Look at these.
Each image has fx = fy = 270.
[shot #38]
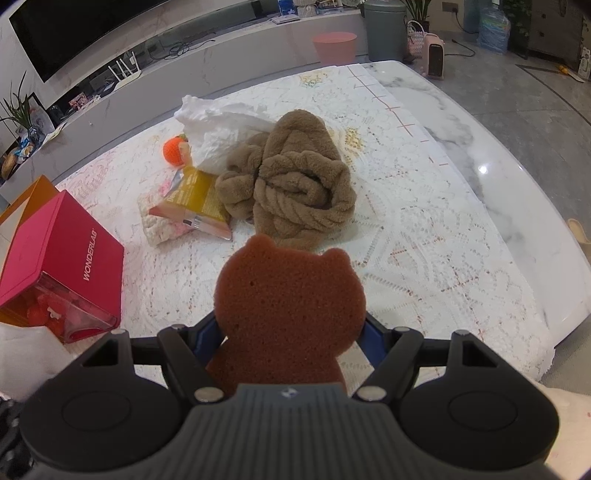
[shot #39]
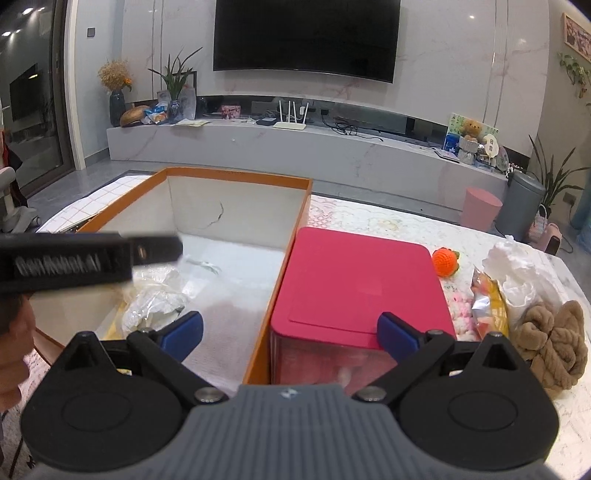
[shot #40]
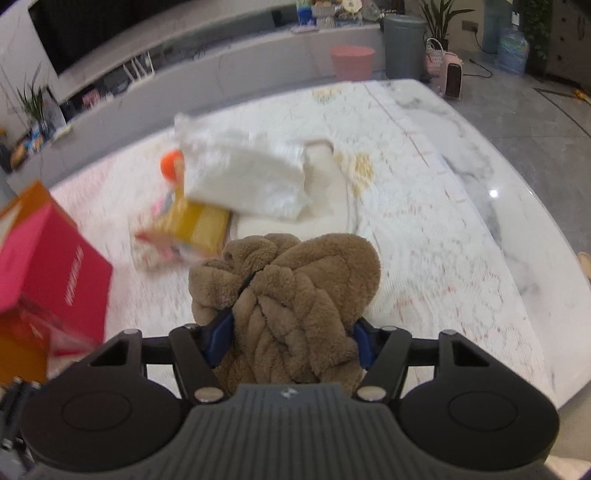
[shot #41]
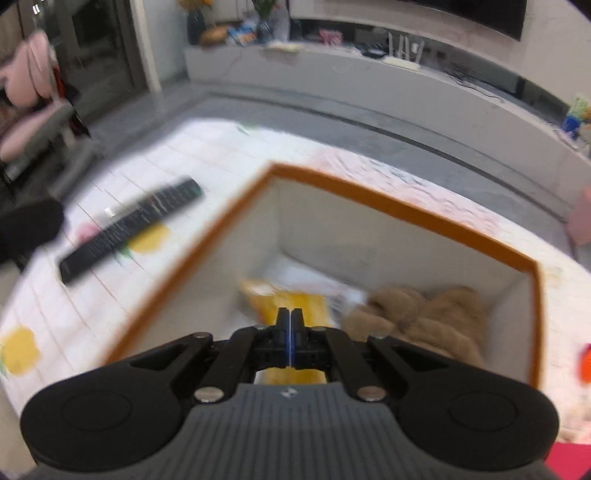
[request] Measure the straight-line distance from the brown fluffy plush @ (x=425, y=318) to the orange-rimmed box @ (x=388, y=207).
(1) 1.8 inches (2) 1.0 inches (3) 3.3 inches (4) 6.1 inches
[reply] (3)
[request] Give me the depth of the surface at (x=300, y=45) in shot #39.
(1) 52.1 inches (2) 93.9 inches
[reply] (1)
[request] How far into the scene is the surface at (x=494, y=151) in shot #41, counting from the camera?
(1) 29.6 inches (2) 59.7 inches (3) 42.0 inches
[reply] (3)
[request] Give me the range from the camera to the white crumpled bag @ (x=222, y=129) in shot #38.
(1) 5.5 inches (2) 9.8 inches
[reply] (2)
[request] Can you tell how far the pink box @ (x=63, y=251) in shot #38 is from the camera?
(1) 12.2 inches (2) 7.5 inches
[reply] (2)
